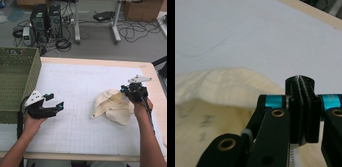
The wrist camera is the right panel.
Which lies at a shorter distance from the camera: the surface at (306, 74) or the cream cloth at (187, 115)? the cream cloth at (187, 115)
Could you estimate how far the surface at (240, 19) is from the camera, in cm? 29cm
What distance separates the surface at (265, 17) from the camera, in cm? 29cm
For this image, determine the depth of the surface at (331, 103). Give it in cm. 8cm
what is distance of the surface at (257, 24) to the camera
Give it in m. 0.28m
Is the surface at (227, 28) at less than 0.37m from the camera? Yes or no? yes
